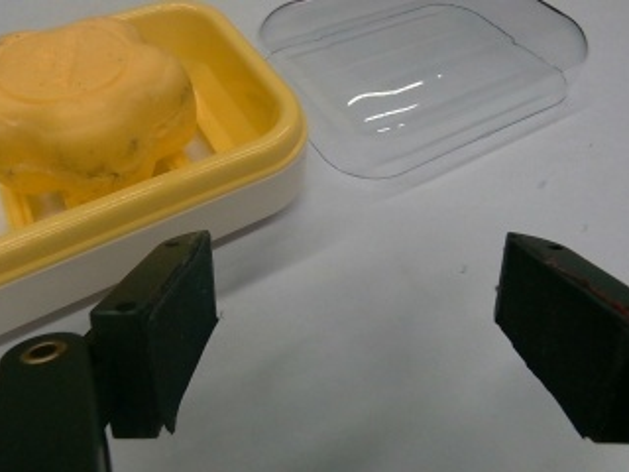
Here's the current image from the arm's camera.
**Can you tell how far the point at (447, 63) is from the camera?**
0.206 metres

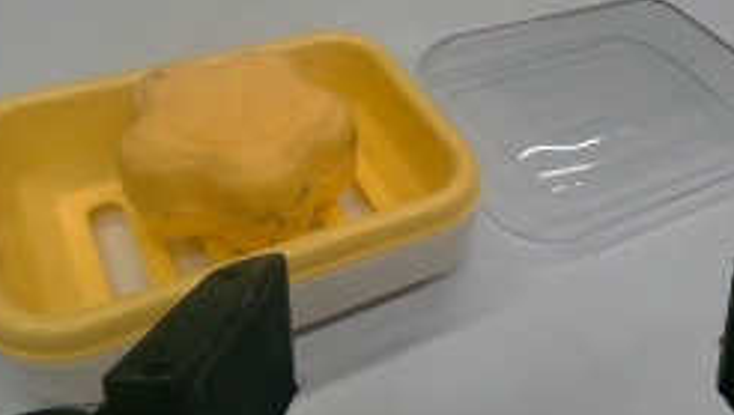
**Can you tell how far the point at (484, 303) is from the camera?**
0.193 metres

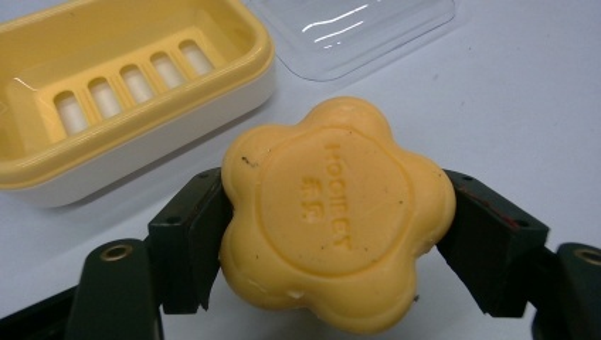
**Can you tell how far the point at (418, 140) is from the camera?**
0.156 metres

